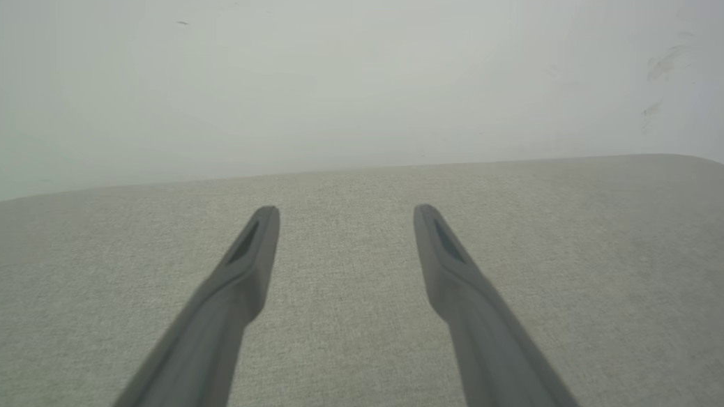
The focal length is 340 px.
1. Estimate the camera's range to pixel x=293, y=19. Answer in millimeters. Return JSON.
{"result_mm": 475}
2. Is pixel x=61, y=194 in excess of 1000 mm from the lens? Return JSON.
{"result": false}
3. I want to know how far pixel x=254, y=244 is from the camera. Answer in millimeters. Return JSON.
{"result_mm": 84}
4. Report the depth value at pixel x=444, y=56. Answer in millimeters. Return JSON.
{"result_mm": 539}
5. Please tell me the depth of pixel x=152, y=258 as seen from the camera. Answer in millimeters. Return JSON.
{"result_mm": 289}
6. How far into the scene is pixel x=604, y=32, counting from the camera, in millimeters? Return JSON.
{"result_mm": 557}
